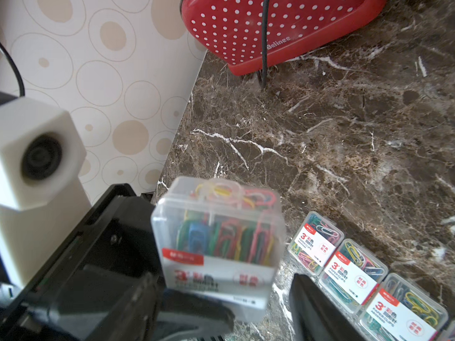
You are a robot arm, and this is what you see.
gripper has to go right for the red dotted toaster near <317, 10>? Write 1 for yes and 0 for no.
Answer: 1
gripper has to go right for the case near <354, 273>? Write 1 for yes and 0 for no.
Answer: 1
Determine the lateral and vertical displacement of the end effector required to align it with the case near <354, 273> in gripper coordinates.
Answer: Move the gripper 15.7 cm right and 13.2 cm down.
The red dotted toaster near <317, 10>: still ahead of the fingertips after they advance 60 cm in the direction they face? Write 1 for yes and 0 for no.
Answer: 0
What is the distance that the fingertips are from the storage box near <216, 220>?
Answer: About 3.5 cm from the storage box near <216, 220>.
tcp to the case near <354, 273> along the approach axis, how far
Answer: Estimated 11.2 cm.
